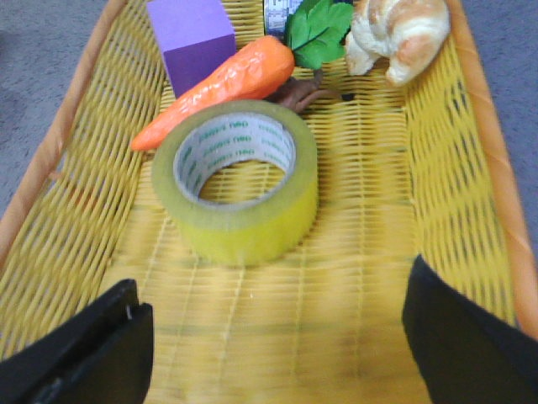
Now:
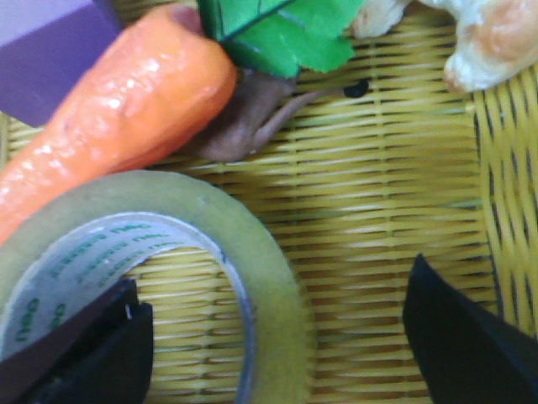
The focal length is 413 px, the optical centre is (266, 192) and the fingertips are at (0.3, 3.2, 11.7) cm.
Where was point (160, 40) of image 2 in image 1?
[267, 43]
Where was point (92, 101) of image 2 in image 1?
[233, 65]
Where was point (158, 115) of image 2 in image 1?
[262, 72]
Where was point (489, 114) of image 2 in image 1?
[411, 108]
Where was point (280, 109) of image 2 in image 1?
[310, 94]
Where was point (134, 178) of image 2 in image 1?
[246, 98]
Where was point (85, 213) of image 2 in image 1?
[220, 112]
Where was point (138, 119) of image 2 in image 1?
[253, 73]
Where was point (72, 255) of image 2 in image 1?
[209, 133]
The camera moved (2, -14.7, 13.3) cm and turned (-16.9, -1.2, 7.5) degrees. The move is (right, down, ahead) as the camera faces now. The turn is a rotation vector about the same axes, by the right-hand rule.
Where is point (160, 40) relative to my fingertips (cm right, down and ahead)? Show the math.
Same point in image 1: (267, 43)
Lens distortion: small
With the camera's turn undone = (267, 43) rotated by (16.9, 1.2, -7.5) degrees = (245, -115)
Shift in y = -115 - 40 = -155 px
Pixels from centre = -115 - 192 = -307 px
Depth = (focal length * move down - pixels from centre * move ahead) / shift = (413 * (-14.7) - (-307) * 13.3) / (-155) = (-6071.1 - (-4083.1)) / (-155) = -1988 / (-155) = 12.8 cm
Right of the camera = (x - centre x) * depth / focal length = (160 - 266) * 12.8 / 413 = -3.3 cm
Down from the camera = (y - centre y) * depth / focal length = (40 - 192) * 12.8 / 413 = -4.7 cm
From the fingertips = (right, down, depth) - fingertips = (-3.3, -4.7, 12.8) - (0.3, 3.2, 11.7) = (-3.6, -7.9, 1.1) cm
If I closed now, would that point be between the fingertips? no
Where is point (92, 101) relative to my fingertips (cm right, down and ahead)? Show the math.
Same point in image 1: (233, 65)
Lens distortion: small
With the camera's turn undone = (233, 65) rotated by (16.9, 1.2, -7.5) degrees = (210, -80)
Shift in y = -80 - 101 = -181 px
Pixels from centre = -80 - 192 = -272 px
Depth = (focal length * move down - pixels from centre * move ahead) / shift = (413 * (-14.7) - (-272) * 13.3) / (-181) = (-6071.1 - (-3617.6)) / (-181) = -2453.5 / (-181) = 13.6 cm
Right of the camera = (x - centre x) * depth / focal length = (92 - 266) * 13.6 / 413 = -5.7 cm
Down from the camera = (y - centre y) * depth / focal length = (101 - 192) * 13.6 / 413 = -3.0 cm
From the fingertips = (right, down, depth) - fingertips = (-5.7, -3.0, 13.6) - (0.3, 3.2, 11.7) = (-6.0, -6.2, 1.9) cm
If I closed now, would that point be between the fingertips? no
